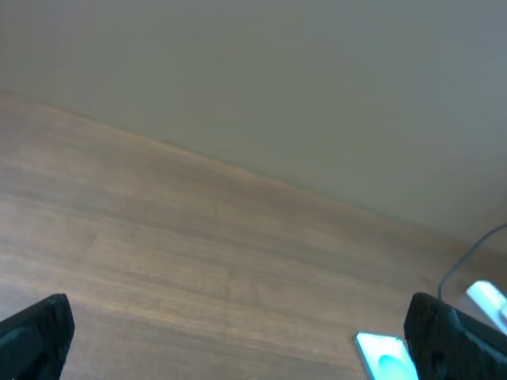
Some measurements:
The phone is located 374 mm from the end effector's fingertips.
